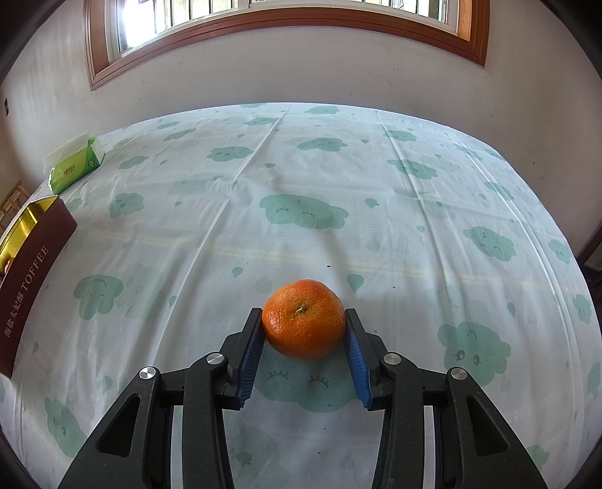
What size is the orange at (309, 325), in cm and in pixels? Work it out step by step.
Actual size ~ 3.8 cm
Edges: (274, 293), (334, 347)
Size in the image = sqrt((334 - 274)**2 + (347 - 293)**2) = 81 px
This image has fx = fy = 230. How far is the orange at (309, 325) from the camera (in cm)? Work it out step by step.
Distance = focal length * actual size / size in the image = 230 * 3.8 / 81 = 10.8 cm
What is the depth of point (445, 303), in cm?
13.3
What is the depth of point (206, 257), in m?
0.16
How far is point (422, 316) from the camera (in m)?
0.13
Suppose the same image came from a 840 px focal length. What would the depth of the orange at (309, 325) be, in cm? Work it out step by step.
Distance = focal length * actual size / size in the image = 840 * 3.8 / 81 = 39.4 cm
